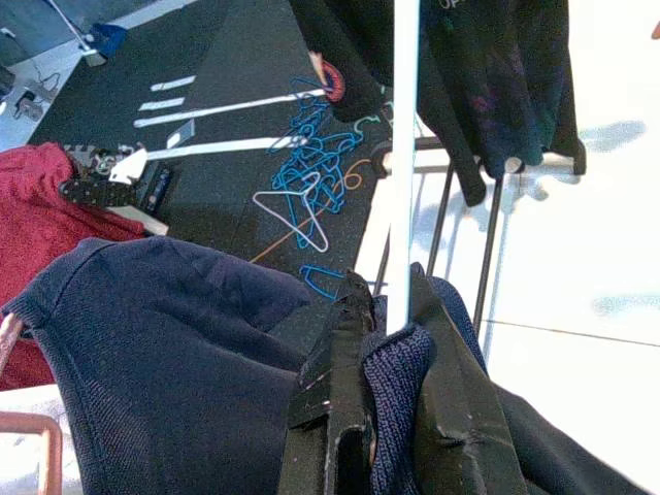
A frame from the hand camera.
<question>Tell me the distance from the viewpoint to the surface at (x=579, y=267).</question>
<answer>33 inches, roughly.</answer>
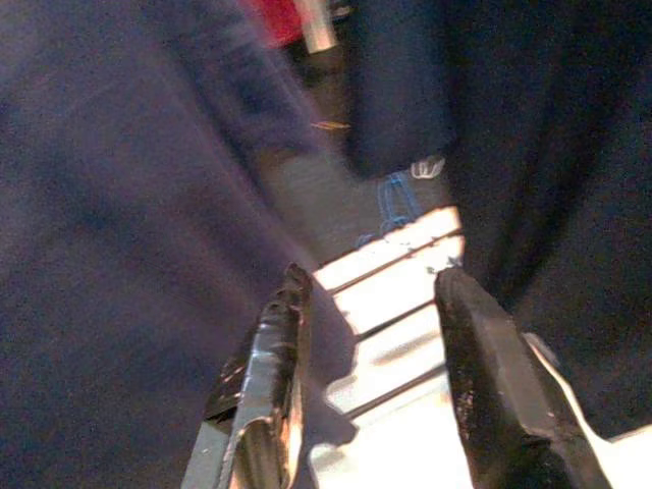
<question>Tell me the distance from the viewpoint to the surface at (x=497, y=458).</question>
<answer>3 inches, roughly.</answer>
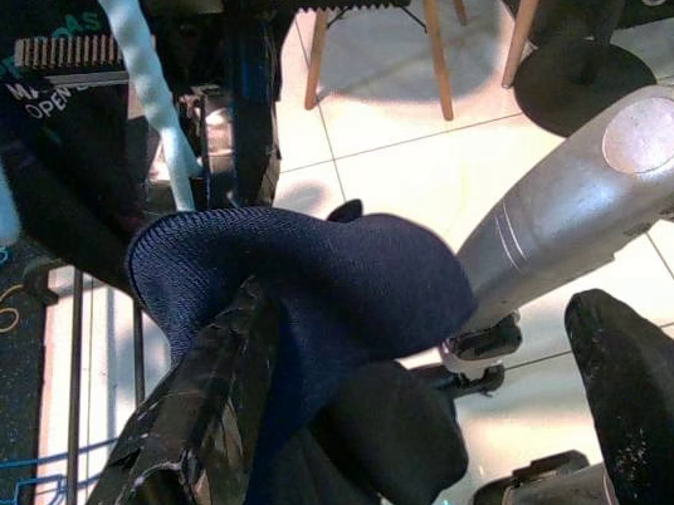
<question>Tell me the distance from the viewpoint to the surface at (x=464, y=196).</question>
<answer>41 inches, roughly.</answer>
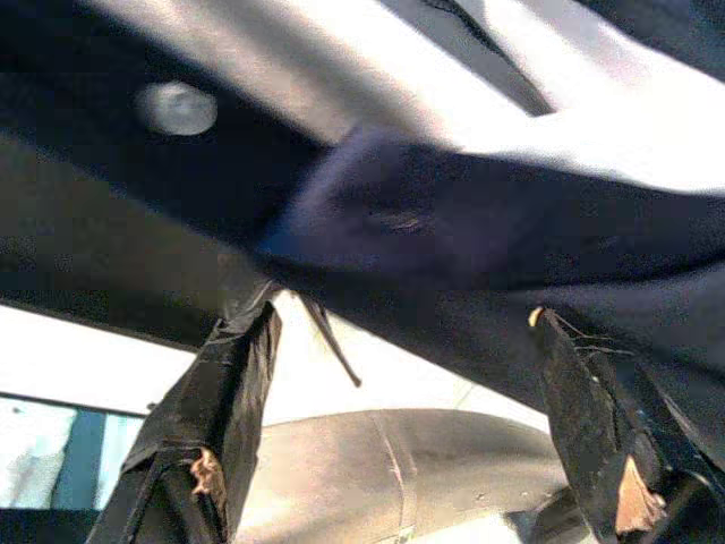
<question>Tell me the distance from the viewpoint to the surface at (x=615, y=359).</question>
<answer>3 inches, roughly.</answer>
